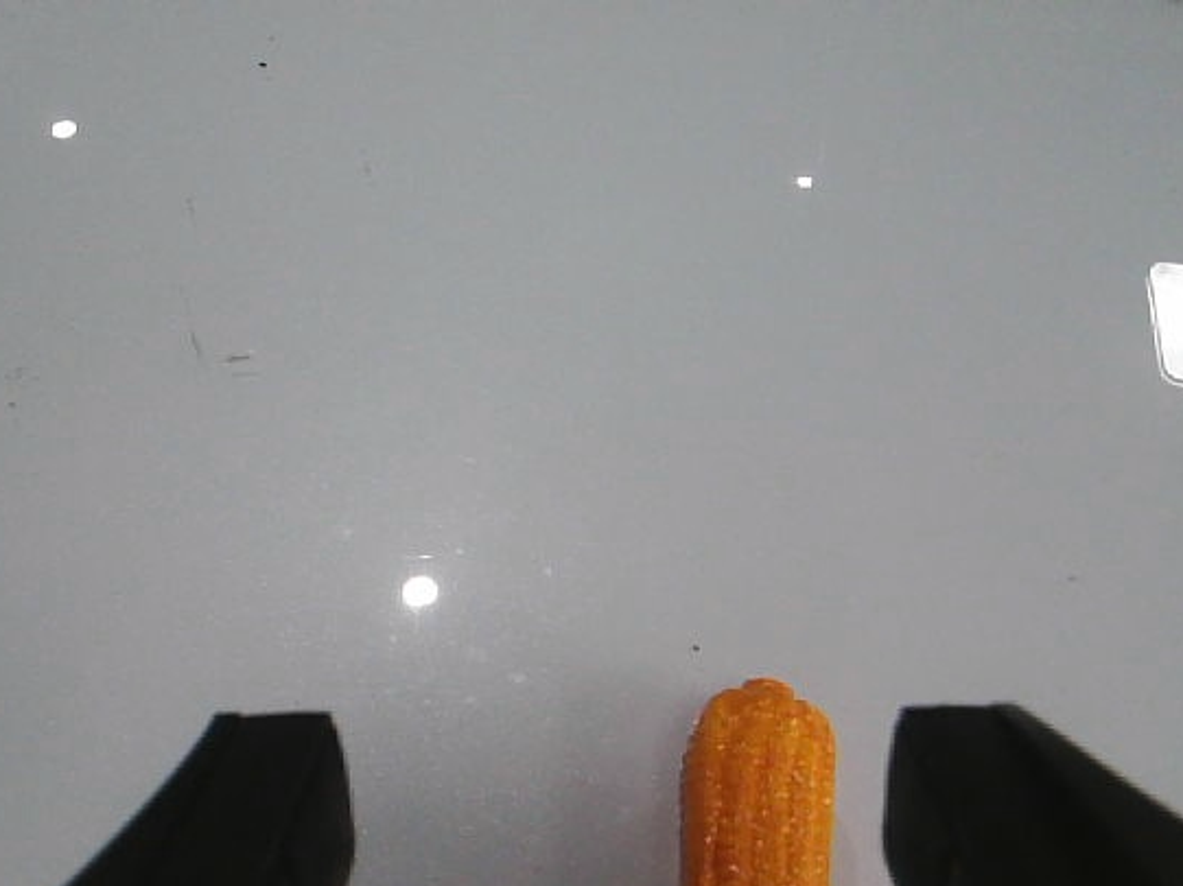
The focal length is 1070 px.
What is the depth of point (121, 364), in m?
0.467
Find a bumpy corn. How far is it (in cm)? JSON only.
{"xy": [762, 753], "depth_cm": 31.9}
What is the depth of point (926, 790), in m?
0.100
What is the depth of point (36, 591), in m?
0.398
